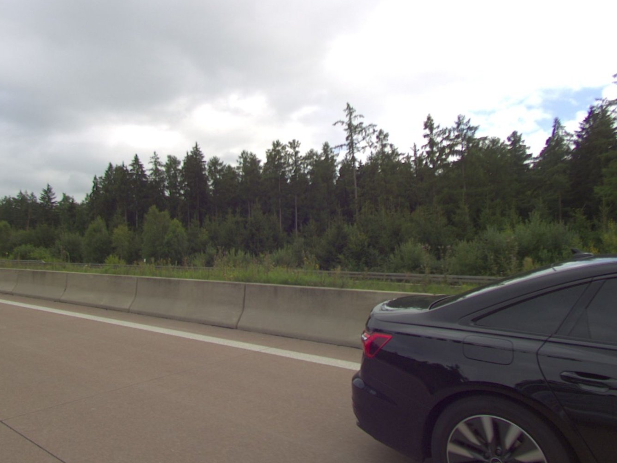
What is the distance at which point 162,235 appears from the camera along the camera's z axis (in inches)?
2507

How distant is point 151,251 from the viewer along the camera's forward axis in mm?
63700

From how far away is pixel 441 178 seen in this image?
81.0 meters

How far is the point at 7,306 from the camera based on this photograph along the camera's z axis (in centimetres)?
1154

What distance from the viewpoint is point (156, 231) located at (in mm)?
64171

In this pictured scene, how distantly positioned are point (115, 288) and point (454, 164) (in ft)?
254

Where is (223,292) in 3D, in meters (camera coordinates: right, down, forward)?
(-1.62, 1.13, 8.61)

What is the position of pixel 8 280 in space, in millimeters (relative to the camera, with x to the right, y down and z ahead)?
(-10305, 1644, 14849)

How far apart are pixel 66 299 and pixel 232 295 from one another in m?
6.39

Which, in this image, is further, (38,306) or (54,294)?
(54,294)

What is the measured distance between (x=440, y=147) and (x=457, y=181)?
20.4ft

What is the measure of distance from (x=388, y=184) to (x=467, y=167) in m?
16.6

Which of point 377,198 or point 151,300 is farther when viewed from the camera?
point 377,198

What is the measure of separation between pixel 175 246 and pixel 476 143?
50635 mm

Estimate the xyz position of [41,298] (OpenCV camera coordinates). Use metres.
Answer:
(-7.87, 1.93, 12.82)

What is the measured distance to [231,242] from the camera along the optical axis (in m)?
58.8

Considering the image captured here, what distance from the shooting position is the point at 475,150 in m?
82.8

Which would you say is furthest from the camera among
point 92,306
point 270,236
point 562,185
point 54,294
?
point 562,185

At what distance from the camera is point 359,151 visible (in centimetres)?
7664

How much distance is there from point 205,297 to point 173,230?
56.8 m

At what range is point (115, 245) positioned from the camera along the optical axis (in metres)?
72.5

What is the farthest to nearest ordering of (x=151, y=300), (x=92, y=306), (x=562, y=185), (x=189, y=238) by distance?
(x=562, y=185) > (x=189, y=238) > (x=92, y=306) > (x=151, y=300)

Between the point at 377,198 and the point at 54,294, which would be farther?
the point at 377,198
